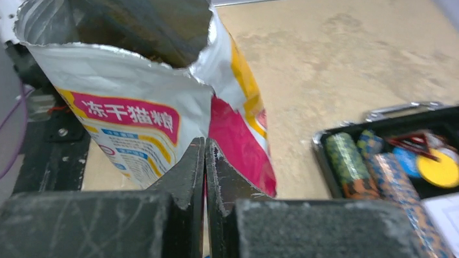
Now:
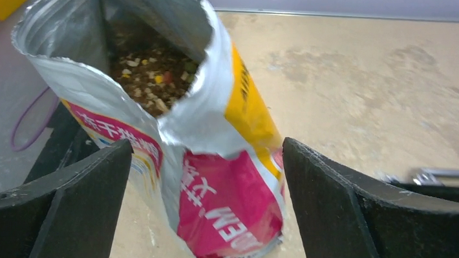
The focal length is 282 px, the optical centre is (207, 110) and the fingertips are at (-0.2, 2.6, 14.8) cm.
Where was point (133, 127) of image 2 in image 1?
[145, 100]
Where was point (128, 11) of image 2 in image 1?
[95, 14]
